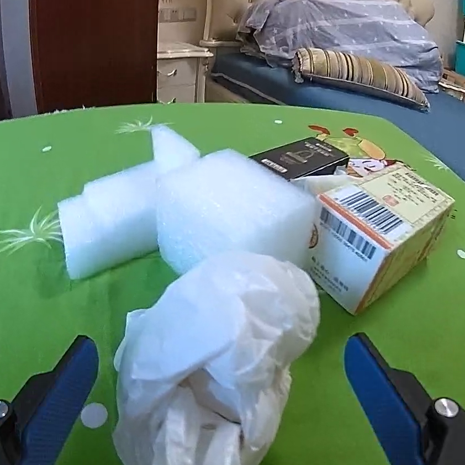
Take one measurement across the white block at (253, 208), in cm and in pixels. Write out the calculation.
Real span: about 8.1 cm
Endpoints: (158, 214), (319, 205)
Apparent span = sqrt((319 - 158)^2 + (214 - 205)^2) = 161 px
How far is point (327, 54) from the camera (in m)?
1.133
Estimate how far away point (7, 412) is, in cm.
6.5
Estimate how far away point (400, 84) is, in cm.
108.4
